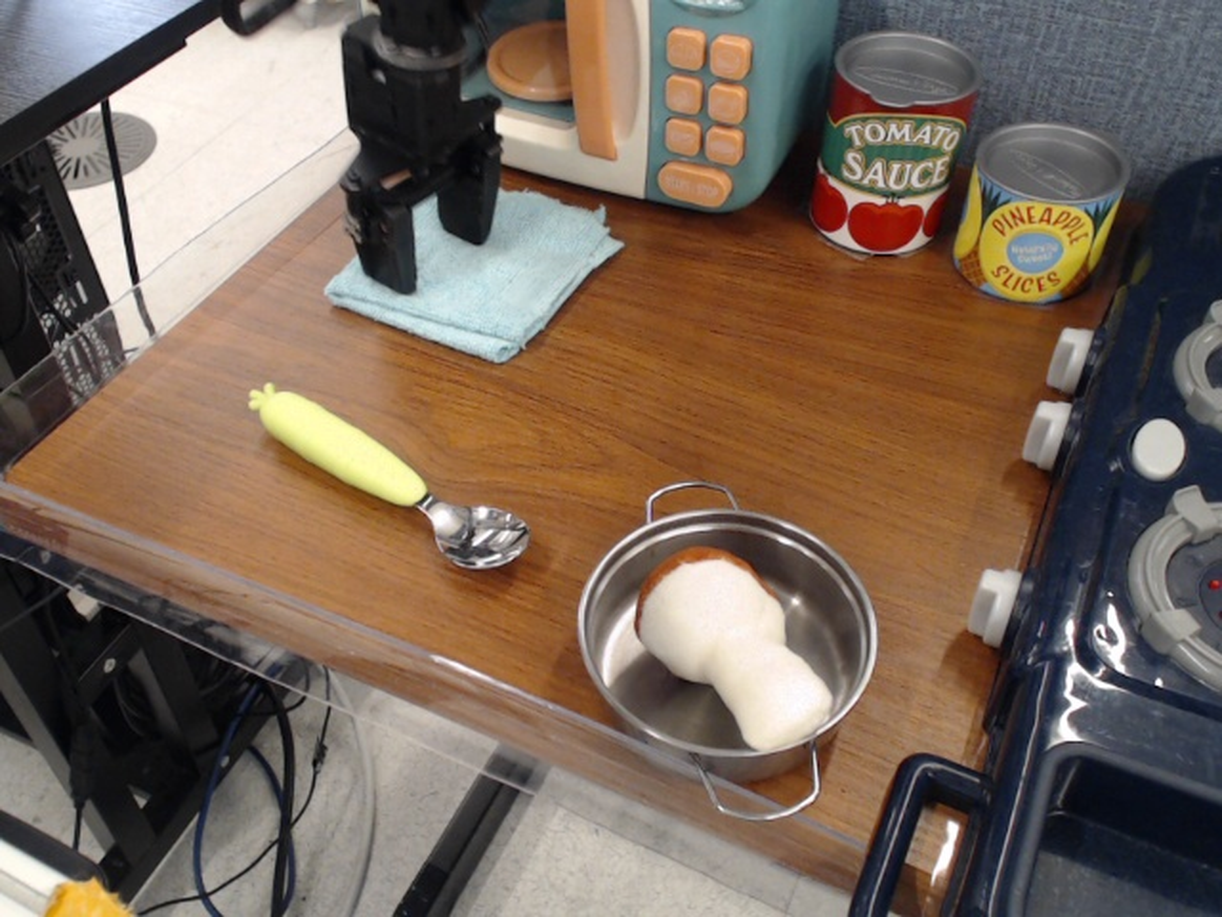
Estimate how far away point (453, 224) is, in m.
0.588
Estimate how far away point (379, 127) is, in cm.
51.7
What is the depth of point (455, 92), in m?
0.511
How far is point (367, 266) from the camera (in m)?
0.546
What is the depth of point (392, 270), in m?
0.530
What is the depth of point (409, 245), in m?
0.527
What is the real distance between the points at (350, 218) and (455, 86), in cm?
7.4
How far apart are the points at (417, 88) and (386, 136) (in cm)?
3.5
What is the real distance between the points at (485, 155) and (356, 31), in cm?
8.2
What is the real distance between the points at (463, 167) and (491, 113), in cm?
2.8
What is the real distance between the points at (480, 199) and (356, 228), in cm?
7.9
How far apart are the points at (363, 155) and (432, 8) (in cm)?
7.3
